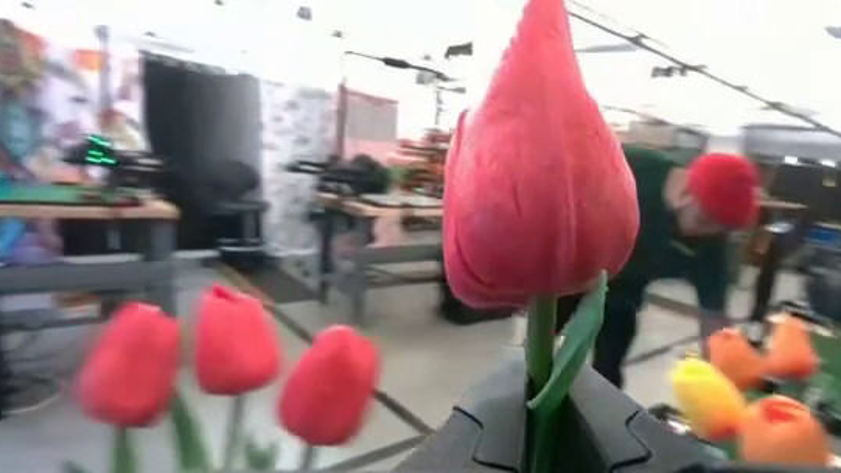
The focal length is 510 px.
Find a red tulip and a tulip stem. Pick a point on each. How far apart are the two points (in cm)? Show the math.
Red tulip: pixel (540, 226), depth: about 8.0 cm
Tulip stem: pixel (543, 305), depth: about 8.7 cm
Gap across the image: about 1.3 cm
Depth gap = 8.7 - 8.0 = 0.7 cm
Straight-line distance = sqrt(gap across the image^2 + depth gap^2) = sqrt(1.3^2 + 0.7^2) = 1.5 cm
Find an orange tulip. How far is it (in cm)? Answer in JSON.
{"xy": [782, 434], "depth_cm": 21.4}
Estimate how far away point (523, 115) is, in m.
0.08
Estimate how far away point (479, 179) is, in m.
0.08
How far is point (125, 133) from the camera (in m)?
4.36
